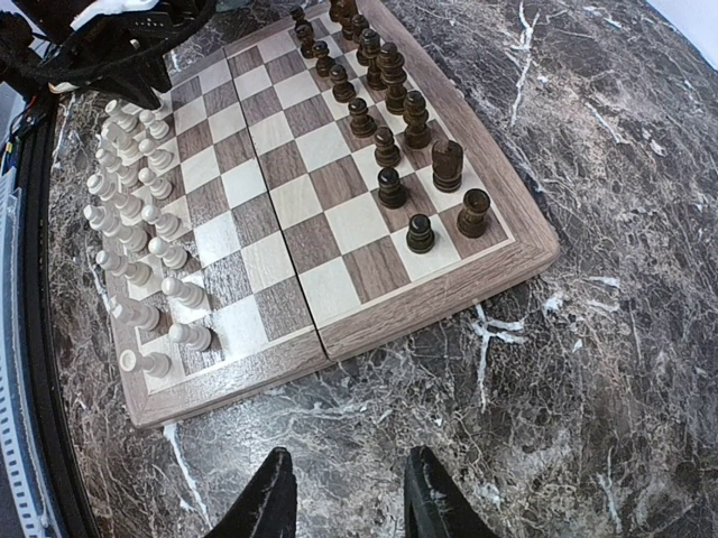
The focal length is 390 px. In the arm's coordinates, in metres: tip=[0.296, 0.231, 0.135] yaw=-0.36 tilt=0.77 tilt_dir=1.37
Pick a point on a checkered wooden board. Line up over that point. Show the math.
Checkered wooden board: at (307, 269)
Going straight down, the gripper lands at: (385, 424)
Offset right in the picture: about -0.040 m
Offset up in the picture: about 0.089 m
Picture right, in the arm's axes = (cos(yaw), sin(yaw)) = (cos(-0.36), sin(-0.36)) = (0.936, -0.352)
Picture up, in the arm's axes = (-sin(yaw), cos(yaw)) = (0.352, 0.936)
Move = offset right * picture right + offset up * picture up = -0.040 * (0.936, -0.352) + 0.089 * (0.352, 0.936) = (-0.006, 0.097) m
Goal = tip + move = (0.296, 0.231) + (-0.006, 0.097) = (0.290, 0.328) m
Distance to move = sqrt((-0.006)^2 + 0.097^2) = 0.097 m
Lined up before the move (within 0.02 m)? 0.097 >= 0.02, so no
